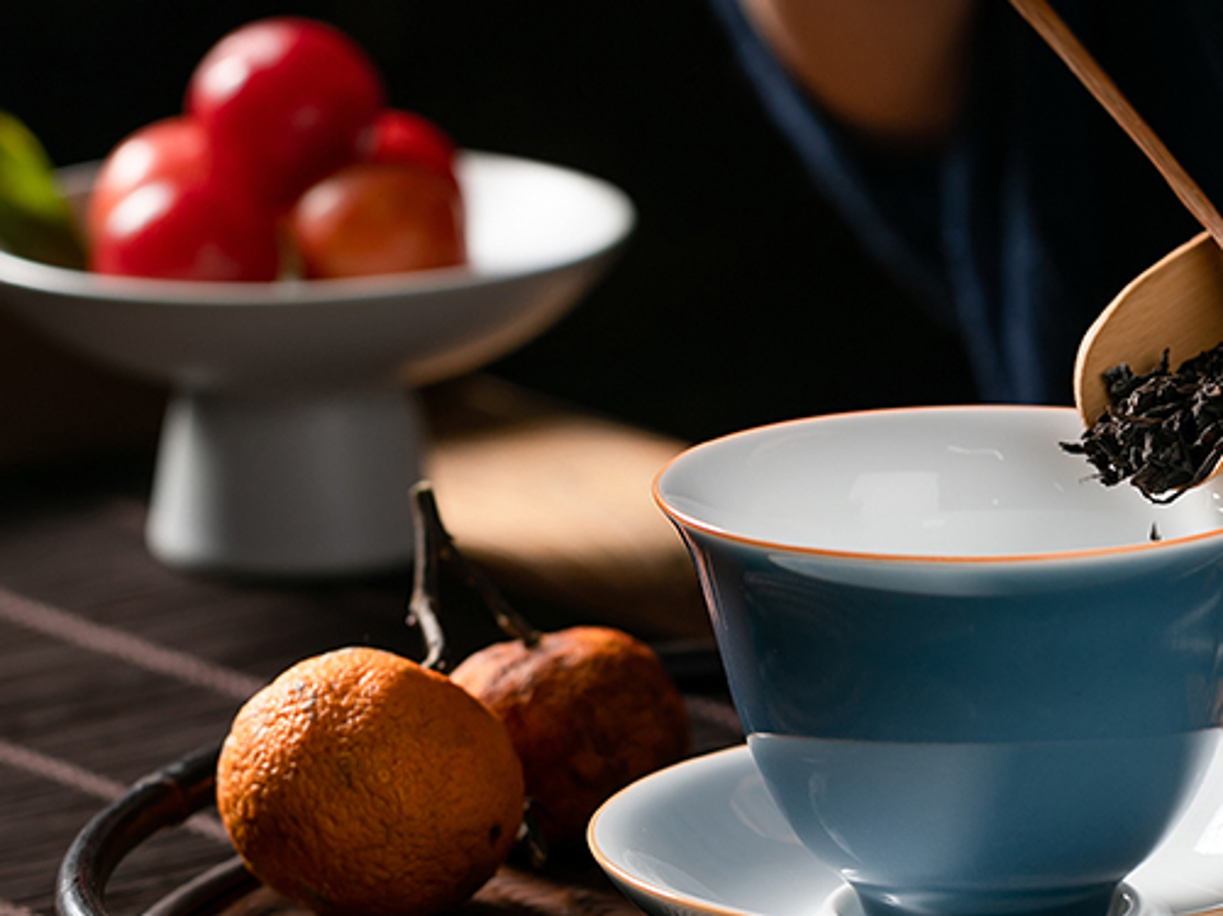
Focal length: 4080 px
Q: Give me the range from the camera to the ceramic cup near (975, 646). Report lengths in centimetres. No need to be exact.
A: 58 centimetres.
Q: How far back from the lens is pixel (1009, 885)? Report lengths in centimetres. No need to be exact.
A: 61 centimetres.
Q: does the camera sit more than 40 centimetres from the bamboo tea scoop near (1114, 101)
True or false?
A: True.
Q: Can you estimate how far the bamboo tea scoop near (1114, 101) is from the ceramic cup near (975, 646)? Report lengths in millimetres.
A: 156 millimetres.
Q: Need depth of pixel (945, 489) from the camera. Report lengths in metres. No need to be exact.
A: 0.66 metres.
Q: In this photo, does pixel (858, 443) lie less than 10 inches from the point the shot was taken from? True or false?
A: False.
